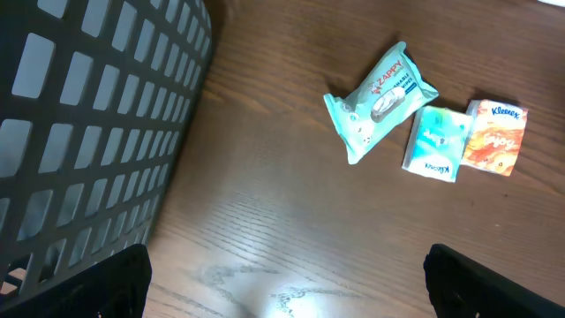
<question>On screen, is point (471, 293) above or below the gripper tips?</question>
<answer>below</answer>
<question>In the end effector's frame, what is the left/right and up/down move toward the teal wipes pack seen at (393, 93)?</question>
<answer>11.2 centimetres to the right, 0.4 centimetres up</answer>
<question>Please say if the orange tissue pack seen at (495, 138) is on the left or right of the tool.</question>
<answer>right</answer>
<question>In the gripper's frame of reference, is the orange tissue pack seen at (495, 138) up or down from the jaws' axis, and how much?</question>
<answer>3.8 centimetres down</answer>
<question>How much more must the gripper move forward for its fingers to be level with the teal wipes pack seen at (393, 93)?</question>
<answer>22.6 centimetres</answer>
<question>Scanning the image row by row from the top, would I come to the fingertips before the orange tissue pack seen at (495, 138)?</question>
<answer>no</answer>
